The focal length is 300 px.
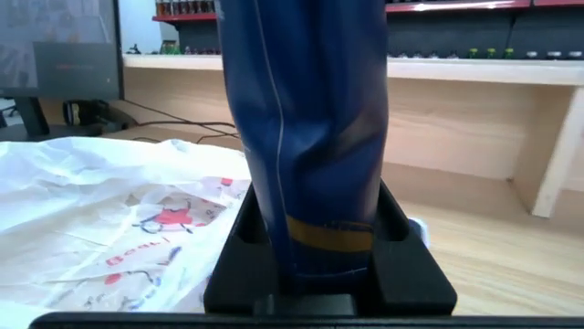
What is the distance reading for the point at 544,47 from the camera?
1.588 meters

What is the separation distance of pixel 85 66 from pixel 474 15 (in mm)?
1897

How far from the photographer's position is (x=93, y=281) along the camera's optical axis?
277 millimetres

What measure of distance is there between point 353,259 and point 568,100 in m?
0.406

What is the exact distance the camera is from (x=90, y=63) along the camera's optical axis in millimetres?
573

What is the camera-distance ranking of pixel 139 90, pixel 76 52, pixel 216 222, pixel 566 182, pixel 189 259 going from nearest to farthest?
pixel 189 259, pixel 216 222, pixel 566 182, pixel 76 52, pixel 139 90

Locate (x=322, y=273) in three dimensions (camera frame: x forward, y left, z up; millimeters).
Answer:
(69, -7, -25)

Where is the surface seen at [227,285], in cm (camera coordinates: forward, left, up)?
(6.9, 1.5, -2.7)

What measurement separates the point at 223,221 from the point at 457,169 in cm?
40.4

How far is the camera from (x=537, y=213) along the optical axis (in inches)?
14.64

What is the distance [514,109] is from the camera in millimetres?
435

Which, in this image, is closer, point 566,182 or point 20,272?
point 20,272

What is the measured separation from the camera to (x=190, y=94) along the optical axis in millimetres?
661

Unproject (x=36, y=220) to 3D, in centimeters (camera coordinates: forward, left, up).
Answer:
(32.9, 28.1, -6.0)

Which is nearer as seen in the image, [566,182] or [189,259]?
[189,259]

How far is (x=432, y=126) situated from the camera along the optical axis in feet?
1.608

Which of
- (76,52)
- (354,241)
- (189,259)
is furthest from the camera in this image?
(76,52)

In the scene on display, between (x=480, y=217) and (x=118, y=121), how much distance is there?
31.19 inches

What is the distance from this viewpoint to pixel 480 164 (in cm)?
48.0

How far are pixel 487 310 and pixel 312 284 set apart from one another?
0.261 m

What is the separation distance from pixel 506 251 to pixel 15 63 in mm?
881

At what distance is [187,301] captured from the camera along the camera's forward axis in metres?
0.211
